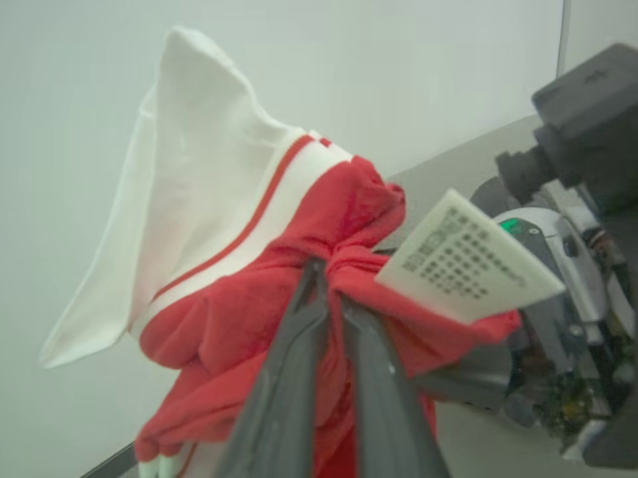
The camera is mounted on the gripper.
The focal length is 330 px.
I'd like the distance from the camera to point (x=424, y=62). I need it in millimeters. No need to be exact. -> 857 mm
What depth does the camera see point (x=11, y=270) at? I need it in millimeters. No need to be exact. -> 433 mm
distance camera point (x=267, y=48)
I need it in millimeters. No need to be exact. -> 581 mm
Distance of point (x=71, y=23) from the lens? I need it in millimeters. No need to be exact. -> 409 mm
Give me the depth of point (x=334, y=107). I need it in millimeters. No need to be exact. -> 713 mm
